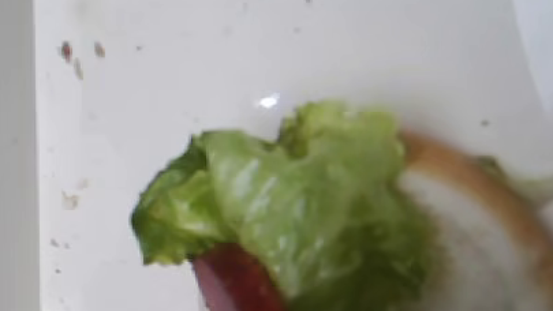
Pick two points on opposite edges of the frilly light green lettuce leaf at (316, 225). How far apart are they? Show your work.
Physical span ≈ 5.1 cm
Edge pixels: (198, 135), (413, 299)
Span in the image = √((413 − 198)² + (299 − 135)²) = 270 px
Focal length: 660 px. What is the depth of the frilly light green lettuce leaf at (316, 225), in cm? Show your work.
Depth = focal length × physical span ÷ span in the image = 660 × 5.1 ÷ 270 = 12.5 cm
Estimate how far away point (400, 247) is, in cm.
11.9
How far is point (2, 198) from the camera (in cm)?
23.4
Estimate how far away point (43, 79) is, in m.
0.22
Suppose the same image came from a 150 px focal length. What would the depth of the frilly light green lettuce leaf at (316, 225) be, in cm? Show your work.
Depth = focal length × physical span ÷ span in the image = 150 × 5.1 ÷ 270 = 2.8 cm
